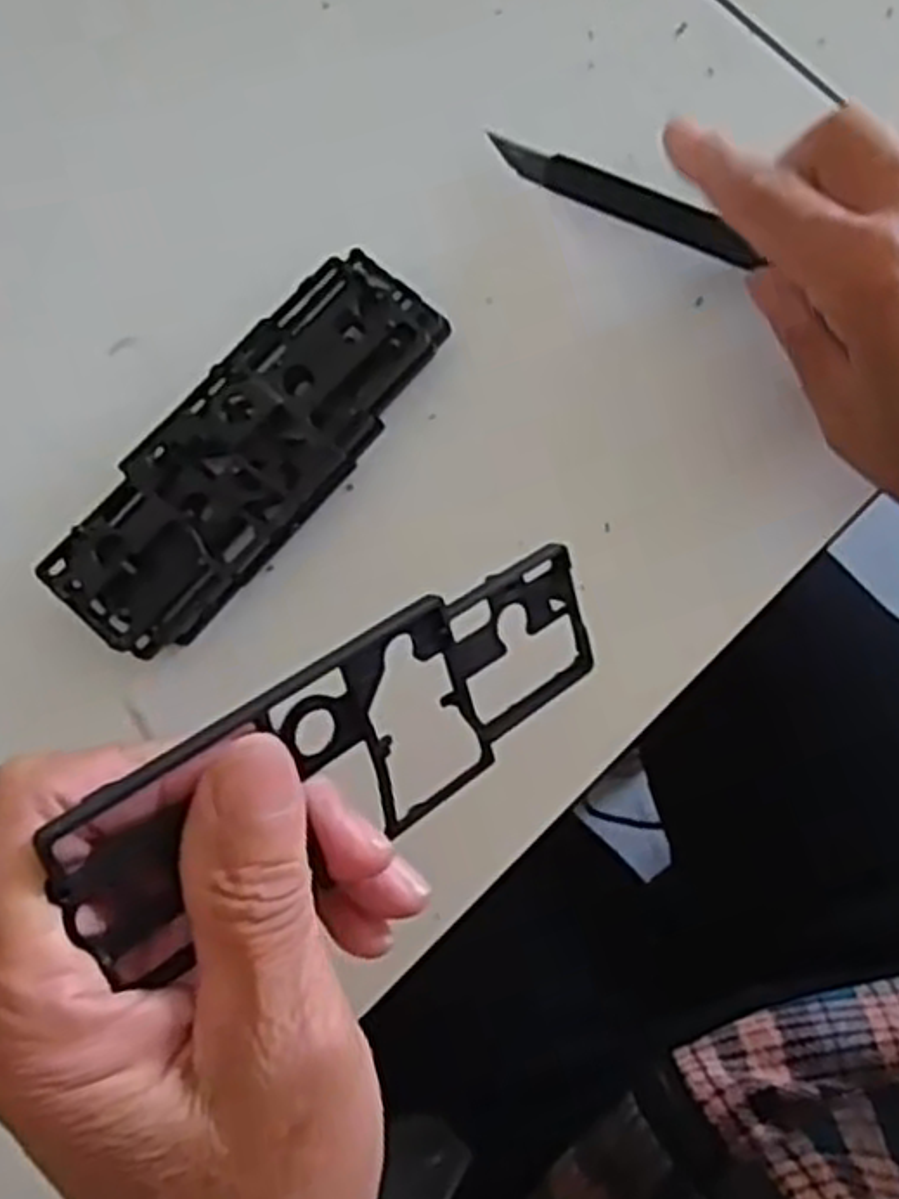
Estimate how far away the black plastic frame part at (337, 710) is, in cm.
22.5
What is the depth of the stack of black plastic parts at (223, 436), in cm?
31.8
